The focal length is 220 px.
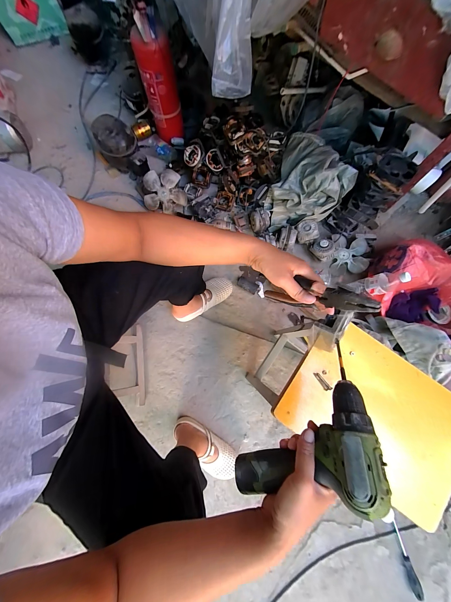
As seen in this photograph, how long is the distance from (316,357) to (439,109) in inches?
20.26

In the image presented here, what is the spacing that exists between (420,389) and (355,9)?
724 mm

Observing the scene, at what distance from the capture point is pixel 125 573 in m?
0.256

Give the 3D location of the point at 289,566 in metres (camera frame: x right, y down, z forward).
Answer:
(0.197, 0.822, 0.689)

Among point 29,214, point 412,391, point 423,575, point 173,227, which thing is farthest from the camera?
point 423,575

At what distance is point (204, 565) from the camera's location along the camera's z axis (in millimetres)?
254

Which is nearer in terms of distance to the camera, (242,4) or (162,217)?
(162,217)

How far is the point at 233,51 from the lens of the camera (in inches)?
20.79

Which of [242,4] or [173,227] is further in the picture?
[242,4]

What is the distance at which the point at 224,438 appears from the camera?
0.772 meters

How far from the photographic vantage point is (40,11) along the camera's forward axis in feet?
3.553

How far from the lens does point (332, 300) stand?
321 millimetres

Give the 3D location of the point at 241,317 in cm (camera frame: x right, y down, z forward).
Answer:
(6.2, 6.5, 88.9)

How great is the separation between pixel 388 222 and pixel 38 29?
196.6 centimetres

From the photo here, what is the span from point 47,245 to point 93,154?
114.2 cm

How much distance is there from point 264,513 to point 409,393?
0.344 m

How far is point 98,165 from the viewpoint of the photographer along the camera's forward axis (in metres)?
1.029

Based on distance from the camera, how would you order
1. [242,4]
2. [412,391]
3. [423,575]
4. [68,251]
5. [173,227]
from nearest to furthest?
[68,251] → [173,227] → [412,391] → [242,4] → [423,575]

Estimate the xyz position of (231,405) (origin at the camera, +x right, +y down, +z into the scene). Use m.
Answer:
(0.022, 0.381, 0.811)

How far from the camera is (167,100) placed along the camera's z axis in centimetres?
89.5

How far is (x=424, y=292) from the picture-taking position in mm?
844

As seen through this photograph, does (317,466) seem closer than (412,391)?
Yes

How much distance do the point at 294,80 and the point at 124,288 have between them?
4.009 ft
